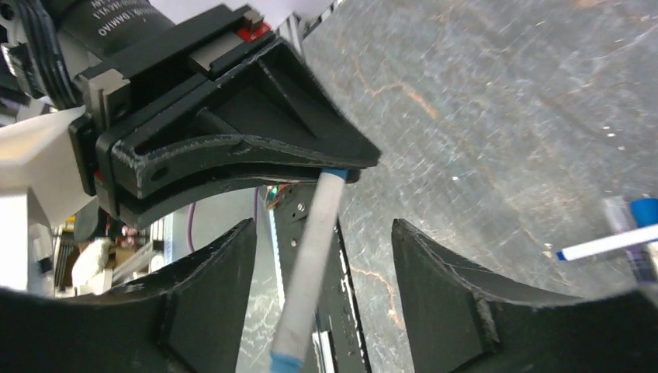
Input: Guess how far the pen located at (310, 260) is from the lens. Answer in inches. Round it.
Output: About 6 in.
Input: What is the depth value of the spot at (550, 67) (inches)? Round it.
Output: About 12 in.
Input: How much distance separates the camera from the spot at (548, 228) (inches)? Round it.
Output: About 11 in.
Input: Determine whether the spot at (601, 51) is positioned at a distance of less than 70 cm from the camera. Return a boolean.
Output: True
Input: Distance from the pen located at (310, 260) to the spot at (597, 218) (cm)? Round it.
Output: About 26 cm.
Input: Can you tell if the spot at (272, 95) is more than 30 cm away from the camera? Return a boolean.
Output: False
